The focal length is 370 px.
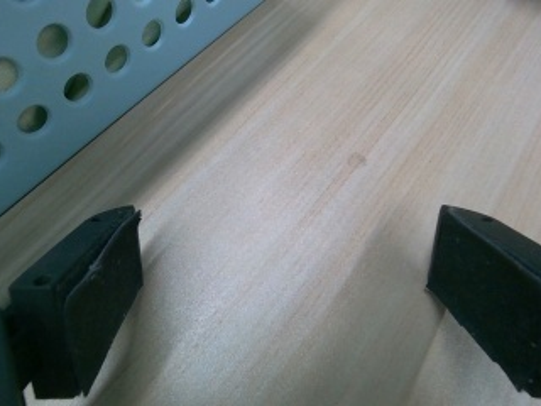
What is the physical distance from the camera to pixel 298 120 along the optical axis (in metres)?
0.13

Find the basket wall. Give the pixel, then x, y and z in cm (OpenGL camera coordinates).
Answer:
(19, 93), at (-6.3, 2.7, -8.8)

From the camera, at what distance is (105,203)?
0.11 meters

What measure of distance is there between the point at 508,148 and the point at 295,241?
8.4 cm

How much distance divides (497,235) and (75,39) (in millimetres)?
109

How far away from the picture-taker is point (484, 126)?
0.442 feet

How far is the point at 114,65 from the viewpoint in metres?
0.11

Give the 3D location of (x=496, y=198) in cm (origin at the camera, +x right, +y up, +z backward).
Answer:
(7.1, 0.1, -11.9)

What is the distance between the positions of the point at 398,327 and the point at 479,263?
0.103 ft

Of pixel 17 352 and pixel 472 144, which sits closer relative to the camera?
pixel 17 352

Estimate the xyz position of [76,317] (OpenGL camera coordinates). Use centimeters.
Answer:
(-3.3, -1.9, -6.0)

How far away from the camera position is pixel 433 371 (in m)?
0.09

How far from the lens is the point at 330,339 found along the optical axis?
0.10 meters

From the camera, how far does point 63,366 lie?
5.8cm

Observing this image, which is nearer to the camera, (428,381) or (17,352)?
(17,352)

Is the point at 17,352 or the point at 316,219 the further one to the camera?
the point at 316,219

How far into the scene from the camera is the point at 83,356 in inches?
2.42

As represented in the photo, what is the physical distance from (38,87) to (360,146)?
98 mm
